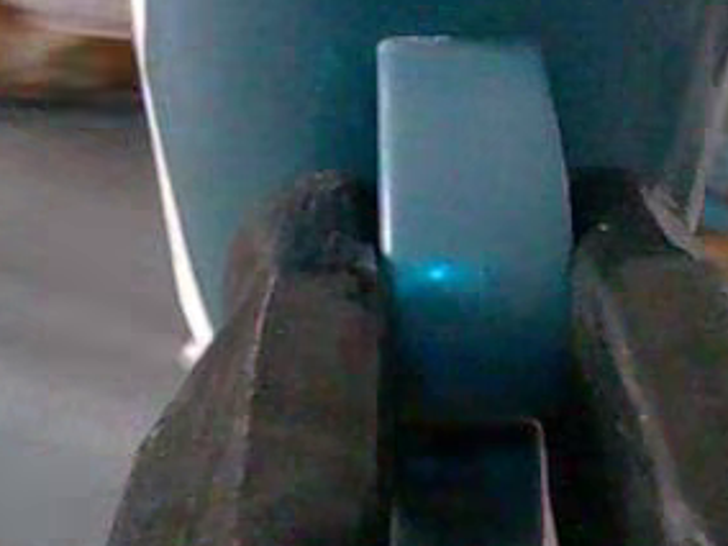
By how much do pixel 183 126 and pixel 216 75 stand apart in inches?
0.50

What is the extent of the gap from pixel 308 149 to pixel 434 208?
2.7 cm

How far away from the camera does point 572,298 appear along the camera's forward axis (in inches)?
3.00

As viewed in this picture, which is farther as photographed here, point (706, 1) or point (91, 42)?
point (91, 42)

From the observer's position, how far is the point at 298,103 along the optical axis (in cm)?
9.9

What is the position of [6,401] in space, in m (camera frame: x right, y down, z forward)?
(-0.092, 0.032, 0.273)

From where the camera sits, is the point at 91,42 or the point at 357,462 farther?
the point at 91,42

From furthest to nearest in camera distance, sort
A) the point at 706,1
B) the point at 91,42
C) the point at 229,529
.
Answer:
1. the point at 91,42
2. the point at 706,1
3. the point at 229,529

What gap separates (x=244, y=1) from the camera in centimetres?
9.5

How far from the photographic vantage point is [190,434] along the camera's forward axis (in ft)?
0.21

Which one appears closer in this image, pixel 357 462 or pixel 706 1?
pixel 357 462

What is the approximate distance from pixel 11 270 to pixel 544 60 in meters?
0.26

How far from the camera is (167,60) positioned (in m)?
0.11

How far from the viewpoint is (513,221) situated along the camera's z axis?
3.08 inches

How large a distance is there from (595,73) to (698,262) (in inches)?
1.17

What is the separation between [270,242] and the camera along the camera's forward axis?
81 millimetres

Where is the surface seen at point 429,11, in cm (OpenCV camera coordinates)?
(0.6, -2.3, 8.9)

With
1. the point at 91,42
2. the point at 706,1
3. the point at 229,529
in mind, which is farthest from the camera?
the point at 91,42

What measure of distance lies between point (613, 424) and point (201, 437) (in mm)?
26

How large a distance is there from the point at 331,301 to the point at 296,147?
3.3 centimetres

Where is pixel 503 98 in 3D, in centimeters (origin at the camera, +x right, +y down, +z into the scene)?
(1.2, -1.5, 8.6)

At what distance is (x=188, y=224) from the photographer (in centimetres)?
12.6

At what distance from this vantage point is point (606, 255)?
0.08m
